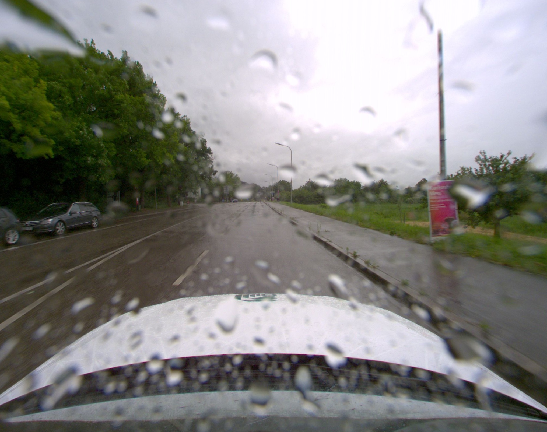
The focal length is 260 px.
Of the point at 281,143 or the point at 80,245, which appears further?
the point at 281,143

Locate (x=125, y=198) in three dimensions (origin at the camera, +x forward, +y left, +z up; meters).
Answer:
(34.79, 20.92, 2.45)

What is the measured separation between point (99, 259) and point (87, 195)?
21.3 metres

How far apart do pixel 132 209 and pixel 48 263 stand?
26.8 meters

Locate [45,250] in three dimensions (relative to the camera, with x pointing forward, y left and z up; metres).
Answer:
(7.52, 7.02, -1.04)

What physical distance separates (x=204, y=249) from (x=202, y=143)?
4961 centimetres

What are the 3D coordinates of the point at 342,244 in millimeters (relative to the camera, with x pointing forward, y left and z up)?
(7928, -1949, -789)

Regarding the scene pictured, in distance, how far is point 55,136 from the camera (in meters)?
12.7

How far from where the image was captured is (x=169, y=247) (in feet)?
25.6

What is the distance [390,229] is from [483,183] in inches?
555

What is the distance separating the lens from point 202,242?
8783 millimetres

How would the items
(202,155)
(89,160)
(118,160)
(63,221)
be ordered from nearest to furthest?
(63,221) < (89,160) < (118,160) < (202,155)

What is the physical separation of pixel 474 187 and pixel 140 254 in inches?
871

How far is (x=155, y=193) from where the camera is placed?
44403 millimetres

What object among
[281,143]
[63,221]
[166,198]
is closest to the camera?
[63,221]

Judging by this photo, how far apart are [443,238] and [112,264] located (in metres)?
8.22

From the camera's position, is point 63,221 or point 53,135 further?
point 53,135

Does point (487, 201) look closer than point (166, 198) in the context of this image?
Yes

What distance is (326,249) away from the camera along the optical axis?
757cm

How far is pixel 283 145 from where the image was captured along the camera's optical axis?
36216 millimetres

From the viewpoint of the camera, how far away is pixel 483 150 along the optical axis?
20.3 meters

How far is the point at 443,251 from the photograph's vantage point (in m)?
6.67

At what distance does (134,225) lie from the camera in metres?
14.3
